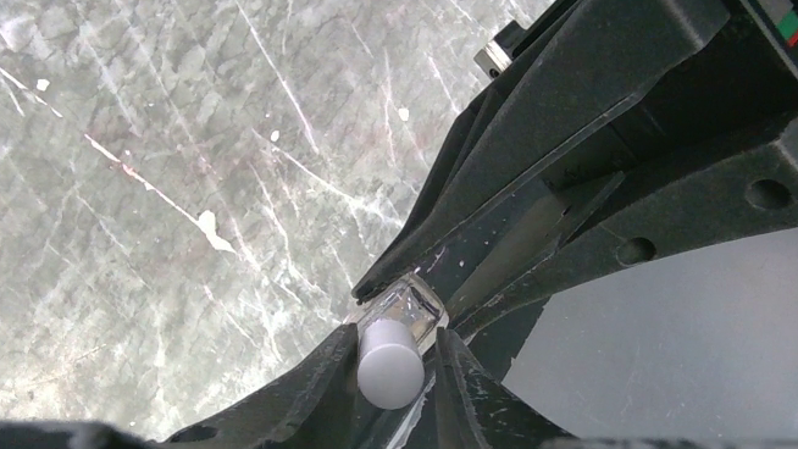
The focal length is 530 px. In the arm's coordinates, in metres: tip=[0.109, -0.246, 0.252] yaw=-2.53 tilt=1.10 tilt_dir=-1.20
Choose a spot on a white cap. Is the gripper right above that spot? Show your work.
White cap: pixel (389, 372)
Where the gripper would land: (398, 337)
Error right in the picture ≈ -0.013 m
Error up in the picture ≈ -0.010 m
Picture right, in the arm's axes = (cos(yaw), sin(yaw)) = (cos(-2.53), sin(-2.53)) = (-0.819, -0.574)
Picture up, in the arm's axes = (-sin(yaw), cos(yaw)) = (0.574, -0.819)
Move = error right × picture right + error up × picture up = -0.013 × (-0.819, -0.574) + (-0.010) × (0.574, -0.819) = (0.005, 0.016) m
Target = tip + move = (0.109, -0.246) + (0.005, 0.016) = (0.114, -0.230) m
Length of the move = √(0.005² + 0.016²) = 0.017 m
Lined up (within 0.02 m)? 0.017 < 0.02, so yes
